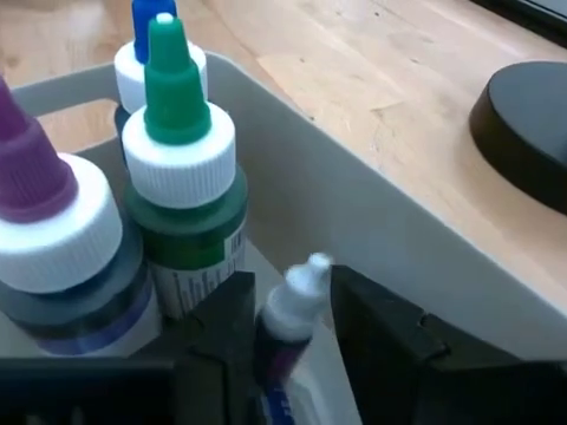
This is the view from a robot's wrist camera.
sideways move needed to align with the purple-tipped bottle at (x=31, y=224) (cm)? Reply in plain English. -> The lateral shift required before the jaws line up with the purple-tipped bottle at (x=31, y=224) is 5.5 centimetres left.
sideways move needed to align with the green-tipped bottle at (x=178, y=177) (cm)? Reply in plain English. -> The lateral shift required before the jaws line up with the green-tipped bottle at (x=178, y=177) is 2.8 centimetres left.
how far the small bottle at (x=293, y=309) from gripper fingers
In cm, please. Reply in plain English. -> Measured from the fingertips, the small bottle at (x=293, y=309) is 0.9 centimetres away.
